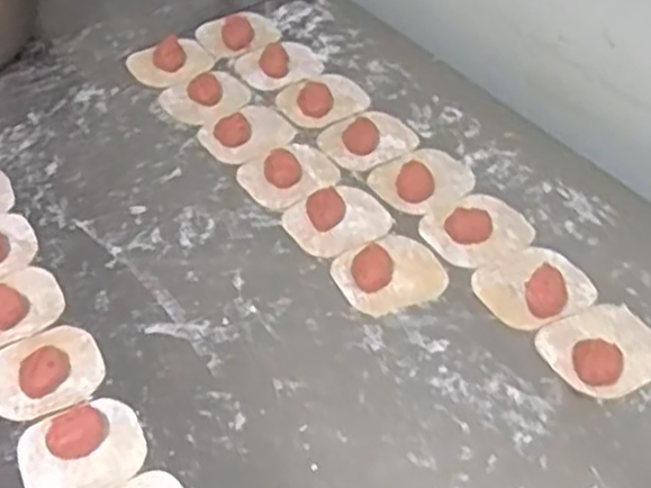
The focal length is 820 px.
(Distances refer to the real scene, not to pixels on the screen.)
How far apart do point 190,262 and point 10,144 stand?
0.793 feet

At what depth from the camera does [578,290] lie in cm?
64.8

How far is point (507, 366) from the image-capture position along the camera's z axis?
607 millimetres

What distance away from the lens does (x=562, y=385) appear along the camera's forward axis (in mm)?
595

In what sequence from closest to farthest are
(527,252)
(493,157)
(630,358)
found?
(630,358), (527,252), (493,157)

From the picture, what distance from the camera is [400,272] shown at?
0.66m

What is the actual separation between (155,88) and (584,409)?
0.51 metres

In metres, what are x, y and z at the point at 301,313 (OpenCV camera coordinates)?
(-0.019, 0.054, 0.645)

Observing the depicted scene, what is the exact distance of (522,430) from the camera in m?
0.57

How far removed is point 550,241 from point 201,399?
1.025 ft

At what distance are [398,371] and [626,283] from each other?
0.20m

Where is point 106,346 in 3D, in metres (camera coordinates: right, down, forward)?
(-0.168, 0.079, 0.626)

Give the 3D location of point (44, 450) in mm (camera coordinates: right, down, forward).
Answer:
(-192, 141, 554)

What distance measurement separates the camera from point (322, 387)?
0.60 metres

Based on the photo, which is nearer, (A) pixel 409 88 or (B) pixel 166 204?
(B) pixel 166 204

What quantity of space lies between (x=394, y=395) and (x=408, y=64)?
1.327ft

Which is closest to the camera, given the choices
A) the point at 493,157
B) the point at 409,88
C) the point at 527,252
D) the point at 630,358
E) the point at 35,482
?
the point at 35,482

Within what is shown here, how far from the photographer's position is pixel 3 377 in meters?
0.60

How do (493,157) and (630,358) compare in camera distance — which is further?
(493,157)

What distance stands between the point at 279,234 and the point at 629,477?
326 millimetres

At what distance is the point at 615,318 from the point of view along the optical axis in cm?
63.5

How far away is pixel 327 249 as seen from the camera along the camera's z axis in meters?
0.69

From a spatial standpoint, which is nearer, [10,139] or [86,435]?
[86,435]
